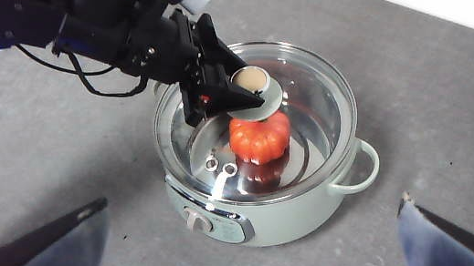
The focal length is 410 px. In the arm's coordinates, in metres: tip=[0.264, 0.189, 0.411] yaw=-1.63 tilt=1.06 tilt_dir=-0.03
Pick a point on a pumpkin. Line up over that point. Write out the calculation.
Pumpkin: at (259, 138)
Spot straight below the gripper: below the image
Error right in the image ≈ -0.006 m
Error up in the image ≈ 0.247 m
Image right, in the arm's axes = (cos(yaw), sin(yaw)) = (cos(-1.63), sin(-1.63)) = (-0.059, -0.998)
Image up, in the arm's axes = (-sin(yaw), cos(yaw)) = (0.998, -0.059)
Move = error right × image right + error up × image up = -0.006 × (-0.059, -0.998) + 0.247 × (0.998, -0.059) = (0.247, -0.009) m
New position = tip + move = (0.264, 0.189) + (0.247, -0.009) = (0.511, 0.180) m
Distance to move = √(0.247² + (-0.009)²) = 0.247 m
Lined up already (within 0.02 m)? 0.247 ≥ 0.02, so no
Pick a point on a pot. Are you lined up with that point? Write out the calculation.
Pot: at (271, 228)
Spot straight below the gripper: below the image
Error right in the image ≈ 0.008 m
Error up in the image ≈ 0.144 m
Image right, in the arm's axes = (cos(yaw), sin(yaw)) = (cos(-1.63), sin(-1.63)) = (-0.059, -0.998)
Image up, in the arm's axes = (-sin(yaw), cos(yaw)) = (0.998, -0.059)
Move = error right × image right + error up × image up = 0.008 × (-0.059, -0.998) + 0.144 × (0.998, -0.059) = (0.143, -0.016) m
New position = tip + move = (0.264, 0.189) + (0.143, -0.016) = (0.407, 0.173) m
Distance to move = √(0.143² + (-0.016)²) = 0.144 m
Lined up (within 0.02 m)? 0.144 ≥ 0.02, so no
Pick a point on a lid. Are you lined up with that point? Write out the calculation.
Lid: at (322, 108)
Spot straight below the gripper: below the image
Error right in the image ≈ 0.077 m
Error up in the image ≈ 0.296 m
Image right, in the arm's axes = (cos(yaw), sin(yaw)) = (cos(-1.63), sin(-1.63)) = (-0.059, -0.998)
Image up, in the arm's axes = (-sin(yaw), cos(yaw)) = (0.998, -0.059)
Move = error right × image right + error up × image up = 0.077 × (-0.059, -0.998) + 0.296 × (0.998, -0.059) = (0.291, -0.094) m
New position = tip + move = (0.264, 0.189) + (0.291, -0.094) = (0.555, 0.095) m
Distance to move = √(0.291² + (-0.094)²) = 0.306 m
Lined up (within 0.02 m)? 0.306 ≥ 0.02, so no
